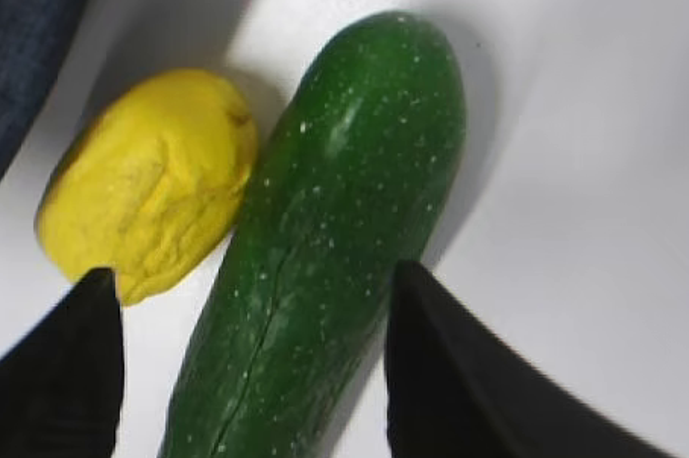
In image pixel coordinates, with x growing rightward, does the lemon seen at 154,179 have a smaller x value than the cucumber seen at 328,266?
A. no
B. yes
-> B
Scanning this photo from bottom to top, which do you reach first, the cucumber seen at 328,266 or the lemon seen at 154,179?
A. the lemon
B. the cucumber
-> B
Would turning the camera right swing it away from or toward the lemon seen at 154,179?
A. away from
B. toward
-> A
